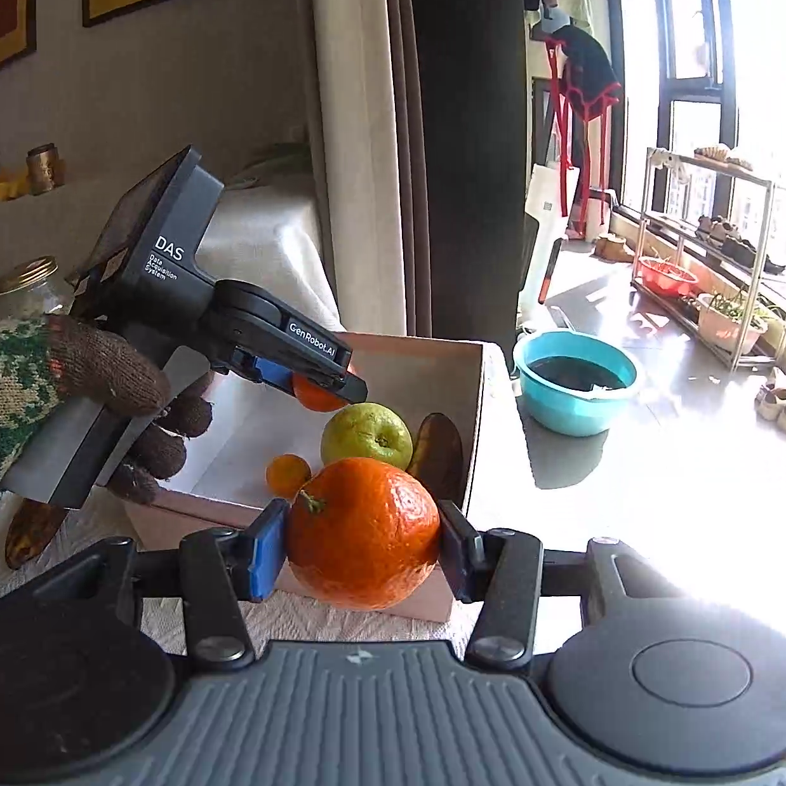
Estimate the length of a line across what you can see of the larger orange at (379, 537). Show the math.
Real span ~ 3.9 cm
Endpoints: (289, 520), (438, 549)
Span in pixels = sqrt((438 - 289)**2 + (549 - 520)**2) = 152 px
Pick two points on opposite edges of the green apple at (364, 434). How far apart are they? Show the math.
Real span ~ 5.4 cm
Endpoints: (323, 432), (411, 437)
Span in pixels = sqrt((411 - 323)**2 + (437 - 432)**2) = 88 px
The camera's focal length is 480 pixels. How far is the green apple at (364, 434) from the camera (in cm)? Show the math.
Depth = focal length * real span / span in pixels = 480 * 5.4 / 88 = 29.5 cm
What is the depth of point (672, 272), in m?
2.001
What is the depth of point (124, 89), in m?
1.042
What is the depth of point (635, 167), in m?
2.539
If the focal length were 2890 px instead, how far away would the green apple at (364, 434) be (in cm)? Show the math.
Depth = focal length * real span / span in pixels = 2890 * 5.4 / 88 = 177.3 cm
